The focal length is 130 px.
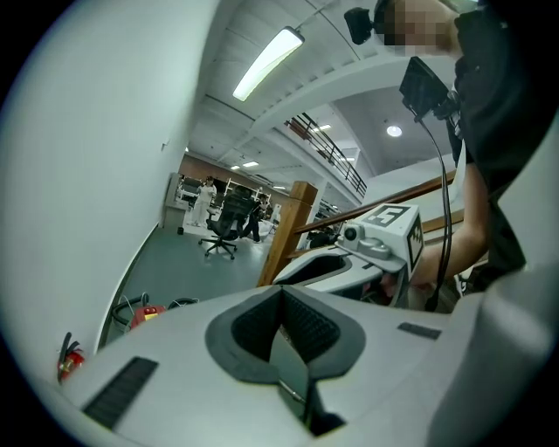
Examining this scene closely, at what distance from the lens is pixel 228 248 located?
2.238 meters

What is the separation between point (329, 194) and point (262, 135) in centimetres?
327.3

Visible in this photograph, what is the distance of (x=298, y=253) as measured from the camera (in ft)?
3.148

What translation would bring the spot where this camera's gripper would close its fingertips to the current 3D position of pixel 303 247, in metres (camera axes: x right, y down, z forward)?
(0.735, 0.730, 3.933)

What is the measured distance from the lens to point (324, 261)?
0.534 feet

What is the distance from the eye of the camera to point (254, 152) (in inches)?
159.13

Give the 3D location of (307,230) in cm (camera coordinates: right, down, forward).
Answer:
(20.3, 6.2, 96.6)

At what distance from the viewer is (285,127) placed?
254.7 cm

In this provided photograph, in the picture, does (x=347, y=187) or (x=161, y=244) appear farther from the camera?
(x=347, y=187)

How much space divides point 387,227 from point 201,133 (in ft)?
16.214

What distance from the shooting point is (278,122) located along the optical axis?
190.6 cm

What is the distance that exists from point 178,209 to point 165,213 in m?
0.257

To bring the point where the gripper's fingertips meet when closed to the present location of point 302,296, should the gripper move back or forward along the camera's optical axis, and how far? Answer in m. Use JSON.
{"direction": "back", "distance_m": 0.024}

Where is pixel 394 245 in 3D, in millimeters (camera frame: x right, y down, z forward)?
(124, 25, 115)

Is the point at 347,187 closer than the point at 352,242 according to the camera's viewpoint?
No

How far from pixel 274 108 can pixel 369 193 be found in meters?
2.076

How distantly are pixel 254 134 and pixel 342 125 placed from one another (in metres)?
3.452

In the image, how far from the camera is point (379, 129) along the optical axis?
3373mm

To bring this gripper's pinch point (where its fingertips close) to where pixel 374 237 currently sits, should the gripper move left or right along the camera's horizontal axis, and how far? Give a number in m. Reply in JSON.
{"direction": "right", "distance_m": 0.108}

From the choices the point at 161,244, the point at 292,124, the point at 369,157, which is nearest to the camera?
the point at 161,244

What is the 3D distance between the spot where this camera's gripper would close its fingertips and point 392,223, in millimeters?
137

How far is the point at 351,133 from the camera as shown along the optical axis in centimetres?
401.0

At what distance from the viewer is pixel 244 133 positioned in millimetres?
2943

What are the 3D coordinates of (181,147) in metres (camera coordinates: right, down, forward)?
(-1.898, -1.442, 1.982)

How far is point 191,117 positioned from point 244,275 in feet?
9.287

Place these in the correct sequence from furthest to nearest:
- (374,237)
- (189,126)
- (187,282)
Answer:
(189,126), (187,282), (374,237)

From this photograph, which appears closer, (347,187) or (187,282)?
(187,282)
